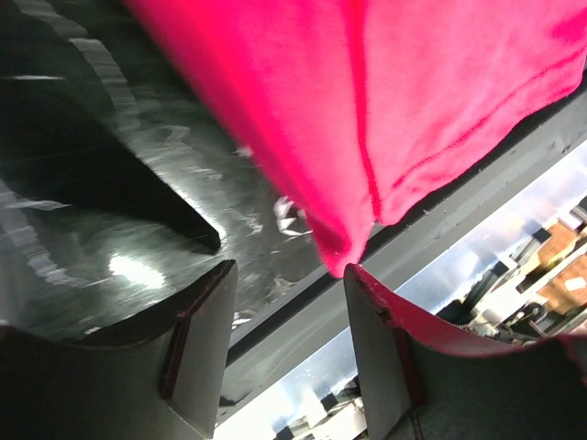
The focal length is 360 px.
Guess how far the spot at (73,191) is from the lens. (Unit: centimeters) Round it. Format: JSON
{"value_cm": 9}

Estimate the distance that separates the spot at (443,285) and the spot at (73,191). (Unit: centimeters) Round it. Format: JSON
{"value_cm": 52}

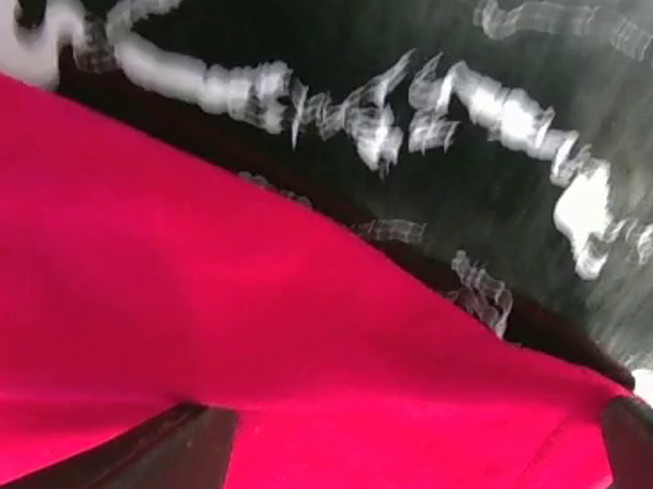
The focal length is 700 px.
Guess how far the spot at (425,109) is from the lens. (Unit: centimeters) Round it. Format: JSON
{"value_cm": 12}

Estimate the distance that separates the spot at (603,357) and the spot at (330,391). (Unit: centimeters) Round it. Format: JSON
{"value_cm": 6}

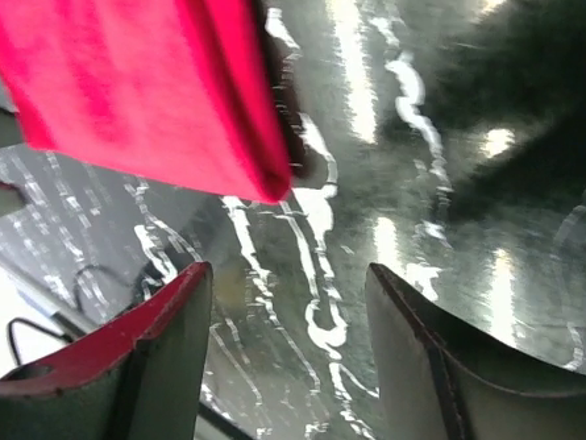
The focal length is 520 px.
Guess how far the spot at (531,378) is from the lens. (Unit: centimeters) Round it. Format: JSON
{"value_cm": 7}

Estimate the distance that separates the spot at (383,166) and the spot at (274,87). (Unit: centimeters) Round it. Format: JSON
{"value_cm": 4}

